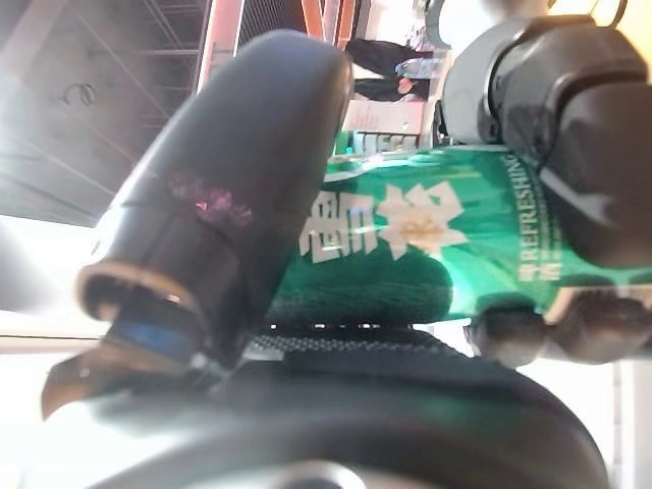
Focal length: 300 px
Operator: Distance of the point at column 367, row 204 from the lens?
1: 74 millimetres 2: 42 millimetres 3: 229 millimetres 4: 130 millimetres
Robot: 1
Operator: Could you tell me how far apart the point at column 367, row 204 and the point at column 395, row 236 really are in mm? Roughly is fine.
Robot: 11 millimetres
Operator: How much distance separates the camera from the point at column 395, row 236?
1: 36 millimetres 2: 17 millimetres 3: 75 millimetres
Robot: 3
